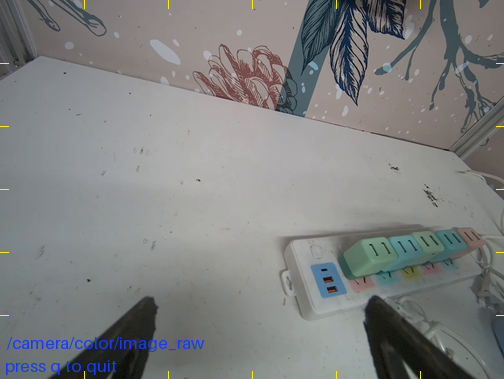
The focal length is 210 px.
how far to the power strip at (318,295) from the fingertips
about 6.0in

